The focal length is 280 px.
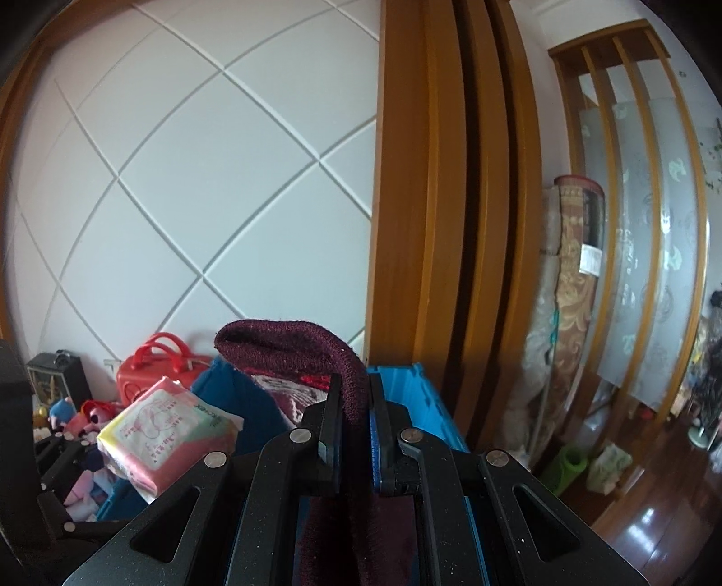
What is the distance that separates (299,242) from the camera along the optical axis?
0.669 m

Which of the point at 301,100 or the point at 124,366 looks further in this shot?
the point at 301,100

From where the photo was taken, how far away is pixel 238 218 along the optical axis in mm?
619

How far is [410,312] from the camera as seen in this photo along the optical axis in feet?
2.174

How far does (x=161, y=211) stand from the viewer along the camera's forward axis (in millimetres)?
562

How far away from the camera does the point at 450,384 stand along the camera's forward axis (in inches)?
28.86

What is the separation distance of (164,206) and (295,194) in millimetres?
357

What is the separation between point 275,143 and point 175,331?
564 millimetres

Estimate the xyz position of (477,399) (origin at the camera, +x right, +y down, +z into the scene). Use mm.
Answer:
(366, 274, 748)

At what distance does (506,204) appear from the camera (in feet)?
1.965

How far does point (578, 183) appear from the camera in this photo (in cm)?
62.6

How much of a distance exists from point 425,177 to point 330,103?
1.067ft

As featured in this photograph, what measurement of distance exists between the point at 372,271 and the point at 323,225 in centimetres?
17.3

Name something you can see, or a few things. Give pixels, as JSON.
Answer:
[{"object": "sock", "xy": [316, 356]}]

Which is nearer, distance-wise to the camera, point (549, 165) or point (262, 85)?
point (262, 85)

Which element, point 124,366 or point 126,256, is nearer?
point 124,366

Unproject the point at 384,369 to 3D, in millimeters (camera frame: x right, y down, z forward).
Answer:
(54, 116, 521)

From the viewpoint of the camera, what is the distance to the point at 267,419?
51.9 centimetres
